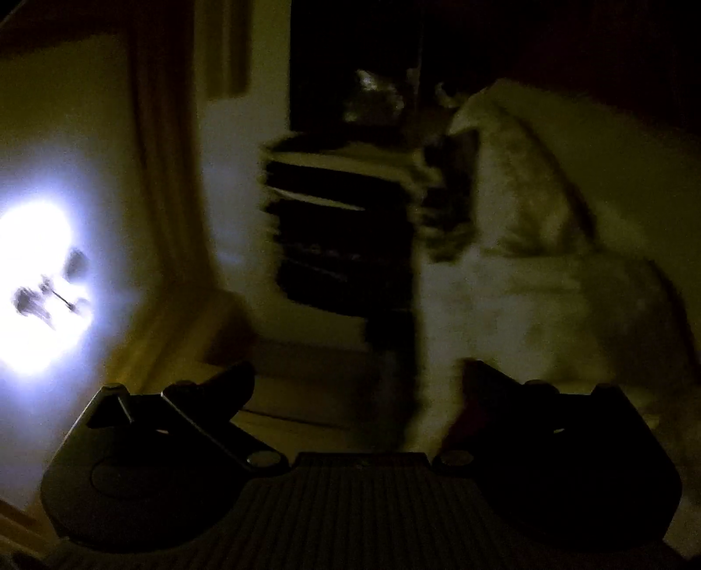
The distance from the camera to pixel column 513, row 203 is 0.39 meters.
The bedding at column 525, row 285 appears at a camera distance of 0.29 meters.
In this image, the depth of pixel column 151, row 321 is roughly 2.34 meters.
